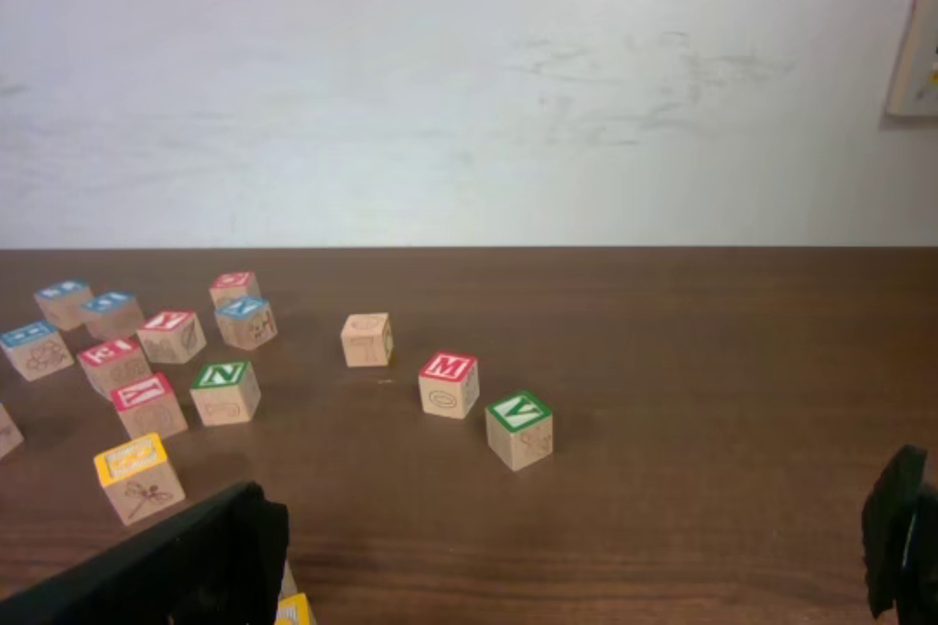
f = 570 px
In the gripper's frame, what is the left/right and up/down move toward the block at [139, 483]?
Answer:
To center the block at [139, 483] on the tool axis, the gripper moves 8.7 in to the left and 5.5 in down.
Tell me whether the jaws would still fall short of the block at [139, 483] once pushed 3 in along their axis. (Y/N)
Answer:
Y
